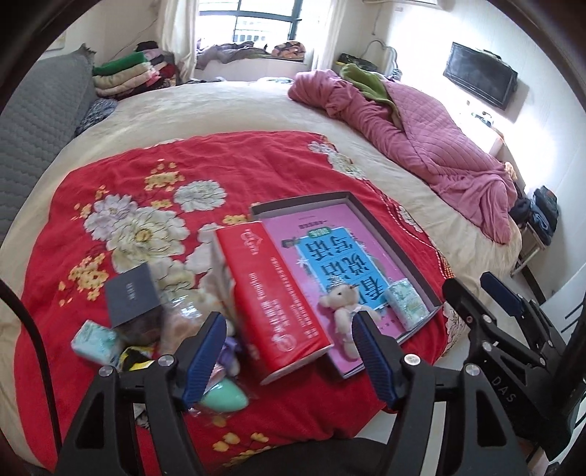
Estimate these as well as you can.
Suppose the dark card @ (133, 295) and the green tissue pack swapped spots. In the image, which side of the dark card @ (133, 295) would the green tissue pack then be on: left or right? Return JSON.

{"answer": "left"}

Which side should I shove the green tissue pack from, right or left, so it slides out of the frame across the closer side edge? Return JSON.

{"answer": "left"}

